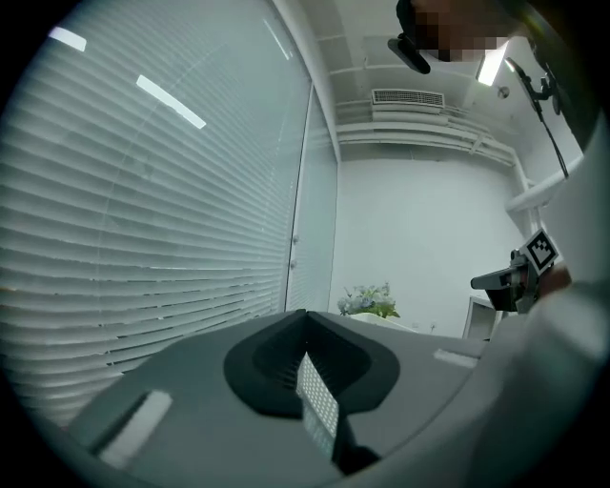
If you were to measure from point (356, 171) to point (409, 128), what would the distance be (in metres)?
0.988

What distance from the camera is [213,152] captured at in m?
0.264

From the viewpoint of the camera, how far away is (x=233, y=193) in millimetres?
336

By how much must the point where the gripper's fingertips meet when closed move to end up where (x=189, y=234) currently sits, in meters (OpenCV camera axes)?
(-0.234, -0.066, 0.125)

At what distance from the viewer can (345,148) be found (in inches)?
88.24

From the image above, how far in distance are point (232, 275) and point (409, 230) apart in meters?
2.058

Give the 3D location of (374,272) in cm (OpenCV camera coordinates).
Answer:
(86.9, 38.9, 169.0)

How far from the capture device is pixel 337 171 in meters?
1.889

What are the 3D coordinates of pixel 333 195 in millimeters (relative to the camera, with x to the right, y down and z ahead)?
(317, -518, 1574)

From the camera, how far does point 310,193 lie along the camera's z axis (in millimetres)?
855

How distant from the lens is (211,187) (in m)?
0.273

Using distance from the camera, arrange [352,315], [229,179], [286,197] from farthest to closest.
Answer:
1. [286,197]
2. [352,315]
3. [229,179]

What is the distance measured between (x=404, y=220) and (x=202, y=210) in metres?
2.128

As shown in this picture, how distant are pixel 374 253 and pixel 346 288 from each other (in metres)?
0.574

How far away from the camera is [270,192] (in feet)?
1.584

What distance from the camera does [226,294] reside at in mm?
324

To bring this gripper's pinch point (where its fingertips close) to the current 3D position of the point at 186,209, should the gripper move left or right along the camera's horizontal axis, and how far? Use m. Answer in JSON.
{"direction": "left", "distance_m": 0.236}

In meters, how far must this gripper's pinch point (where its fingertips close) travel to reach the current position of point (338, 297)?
1.747

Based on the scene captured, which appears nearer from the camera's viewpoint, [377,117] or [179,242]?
[179,242]

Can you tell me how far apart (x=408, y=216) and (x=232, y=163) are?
2.104m

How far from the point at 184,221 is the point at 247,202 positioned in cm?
18.7

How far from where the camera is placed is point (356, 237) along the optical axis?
1831 mm

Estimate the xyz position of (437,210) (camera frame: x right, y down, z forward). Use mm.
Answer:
(1865, -439, 1572)

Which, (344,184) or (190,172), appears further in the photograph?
(344,184)

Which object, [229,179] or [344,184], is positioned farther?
[344,184]

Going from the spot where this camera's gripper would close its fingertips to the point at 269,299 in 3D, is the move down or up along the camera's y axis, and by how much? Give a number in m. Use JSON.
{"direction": "down", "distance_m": 0.163}

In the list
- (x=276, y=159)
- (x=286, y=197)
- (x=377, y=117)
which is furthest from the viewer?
(x=377, y=117)
